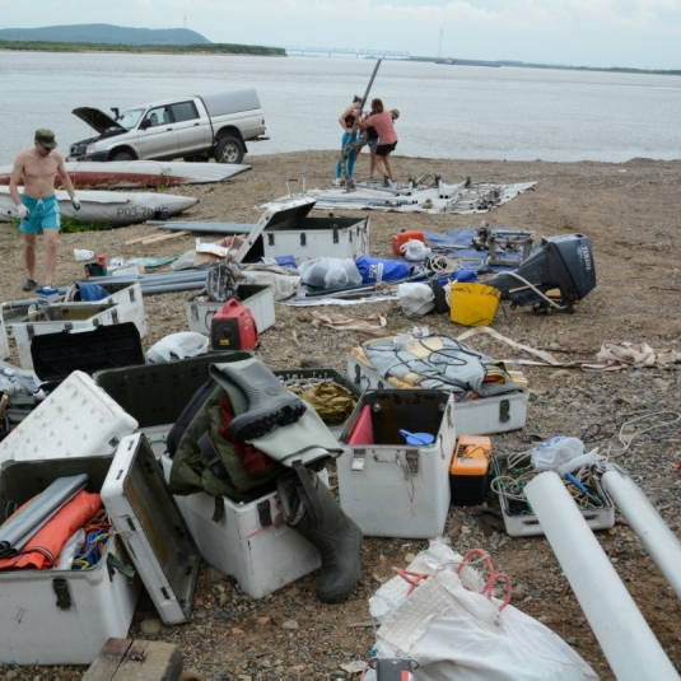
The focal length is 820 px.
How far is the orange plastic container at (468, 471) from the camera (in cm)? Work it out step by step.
Edges: (474, 435), (466, 506)
Real size ≈ 35.4 cm
Size in pixels = √((474 − 466)² + (506 − 435)²) = 71 px
Distance = focal length × real size / size in pixels = 820 × 35.4 / 71 = 408.8 cm
